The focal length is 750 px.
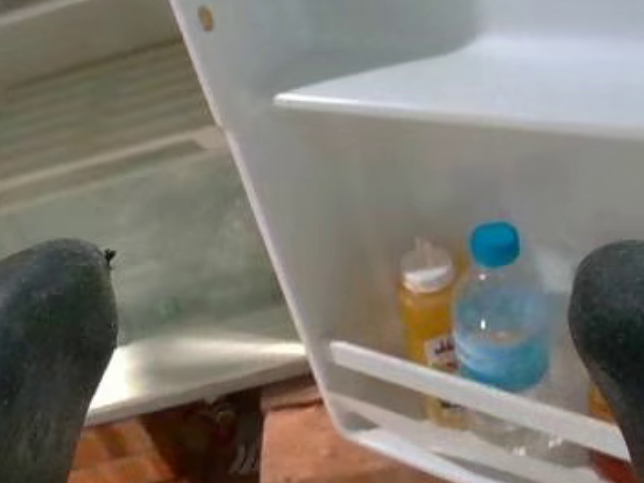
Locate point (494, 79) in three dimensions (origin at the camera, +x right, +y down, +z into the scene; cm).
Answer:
(9.1, -8.6, 39.7)

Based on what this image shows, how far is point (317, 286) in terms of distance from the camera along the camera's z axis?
1.820ft

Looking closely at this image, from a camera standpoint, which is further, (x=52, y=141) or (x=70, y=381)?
(x=52, y=141)

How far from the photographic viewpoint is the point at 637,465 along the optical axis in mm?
93

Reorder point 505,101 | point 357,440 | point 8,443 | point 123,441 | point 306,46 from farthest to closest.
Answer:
point 123,441 > point 357,440 > point 306,46 > point 505,101 > point 8,443

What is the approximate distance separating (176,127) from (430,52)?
14.30 inches

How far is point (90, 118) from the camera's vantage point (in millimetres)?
802

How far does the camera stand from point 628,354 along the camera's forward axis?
8.8cm

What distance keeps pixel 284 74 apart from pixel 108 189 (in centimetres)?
34.0

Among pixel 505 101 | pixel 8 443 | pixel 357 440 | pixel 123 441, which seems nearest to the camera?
pixel 8 443

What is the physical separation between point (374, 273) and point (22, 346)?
51.4cm

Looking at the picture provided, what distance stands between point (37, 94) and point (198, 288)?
0.31 metres

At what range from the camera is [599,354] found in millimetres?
95

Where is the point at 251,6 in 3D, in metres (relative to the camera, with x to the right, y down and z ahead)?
(-0.042, -0.140, 0.443)

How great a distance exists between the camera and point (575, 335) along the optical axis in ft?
0.33

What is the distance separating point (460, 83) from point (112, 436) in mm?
641

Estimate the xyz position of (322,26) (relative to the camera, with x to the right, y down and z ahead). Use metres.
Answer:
(0.000, -0.133, 0.462)

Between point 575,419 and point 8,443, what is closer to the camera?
point 8,443

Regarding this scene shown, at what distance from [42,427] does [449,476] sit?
1.806 ft

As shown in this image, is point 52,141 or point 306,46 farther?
point 52,141

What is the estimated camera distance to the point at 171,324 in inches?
34.11

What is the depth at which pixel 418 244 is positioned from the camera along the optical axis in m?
0.54

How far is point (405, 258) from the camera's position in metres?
0.54
